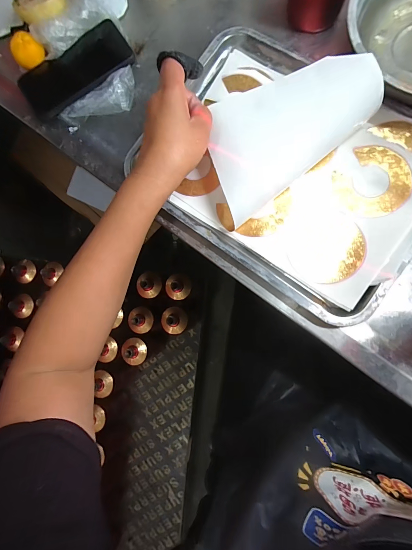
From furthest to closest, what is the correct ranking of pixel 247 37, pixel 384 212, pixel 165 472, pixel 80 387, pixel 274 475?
pixel 165 472 → pixel 247 37 → pixel 384 212 → pixel 80 387 → pixel 274 475

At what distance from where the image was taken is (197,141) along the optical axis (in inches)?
10.75

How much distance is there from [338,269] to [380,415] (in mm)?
239

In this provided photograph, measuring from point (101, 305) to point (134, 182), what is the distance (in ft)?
0.400

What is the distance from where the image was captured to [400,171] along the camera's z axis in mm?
322

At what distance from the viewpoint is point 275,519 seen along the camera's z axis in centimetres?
20.4

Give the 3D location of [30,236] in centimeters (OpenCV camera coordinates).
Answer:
(-83.0, -18.3, 131.8)

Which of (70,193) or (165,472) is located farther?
(70,193)

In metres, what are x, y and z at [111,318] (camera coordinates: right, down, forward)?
(-0.100, 0.046, 0.296)

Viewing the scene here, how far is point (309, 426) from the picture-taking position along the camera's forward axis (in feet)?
1.017

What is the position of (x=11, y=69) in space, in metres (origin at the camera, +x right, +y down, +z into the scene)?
(-0.309, -0.326, 0.441)

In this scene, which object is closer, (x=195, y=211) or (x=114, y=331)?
(x=195, y=211)

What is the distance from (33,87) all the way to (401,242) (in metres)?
0.528

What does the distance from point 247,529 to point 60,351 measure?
0.677 ft

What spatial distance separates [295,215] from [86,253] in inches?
9.40

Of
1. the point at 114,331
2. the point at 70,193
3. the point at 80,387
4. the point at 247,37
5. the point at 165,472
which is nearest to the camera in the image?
the point at 80,387

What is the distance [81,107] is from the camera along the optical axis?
0.400 m

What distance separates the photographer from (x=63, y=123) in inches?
15.93

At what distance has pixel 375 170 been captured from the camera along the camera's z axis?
32.7cm

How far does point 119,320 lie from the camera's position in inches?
31.77

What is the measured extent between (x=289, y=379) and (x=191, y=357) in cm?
53.9

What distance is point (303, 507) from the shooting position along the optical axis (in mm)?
217

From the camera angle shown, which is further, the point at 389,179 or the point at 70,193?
the point at 70,193
